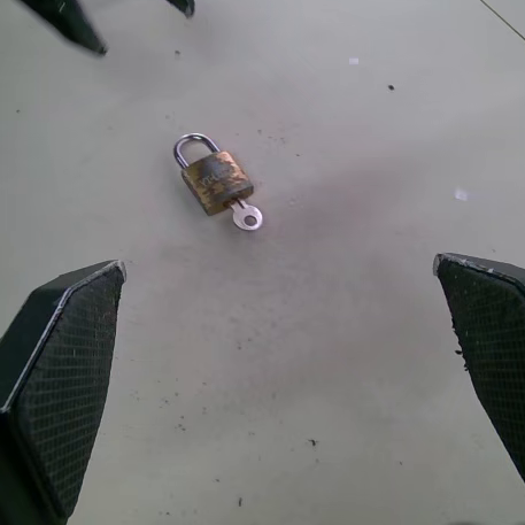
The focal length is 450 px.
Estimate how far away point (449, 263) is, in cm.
9.7
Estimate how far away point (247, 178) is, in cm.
20.0
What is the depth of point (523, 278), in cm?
7.4
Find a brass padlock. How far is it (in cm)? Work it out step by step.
Pixel: (216, 179)
Edges: (197, 198), (240, 168)
Size in pixels = √((240 - 197)² + (198 - 168)²) = 52 px
True size ≈ 2.4 cm
Distance = focal length · true size / size in pixels = 450 · 2.4 / 52 = 20.8 cm
